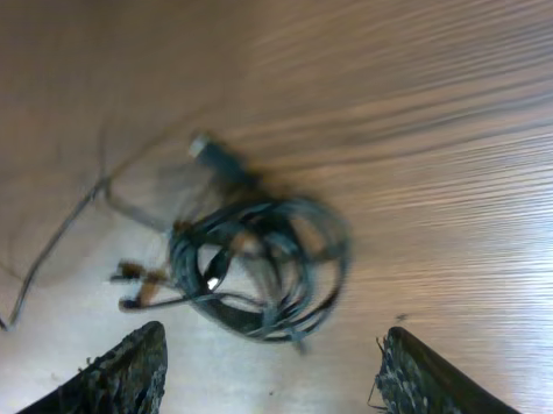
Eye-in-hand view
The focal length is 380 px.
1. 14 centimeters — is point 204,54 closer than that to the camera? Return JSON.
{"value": false}
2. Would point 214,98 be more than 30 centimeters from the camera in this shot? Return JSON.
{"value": false}
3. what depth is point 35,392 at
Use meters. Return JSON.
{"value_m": 0.459}
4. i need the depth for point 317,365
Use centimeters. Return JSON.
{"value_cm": 26.9}
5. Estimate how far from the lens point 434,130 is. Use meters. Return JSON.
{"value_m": 0.169}
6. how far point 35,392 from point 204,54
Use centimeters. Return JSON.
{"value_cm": 48.2}
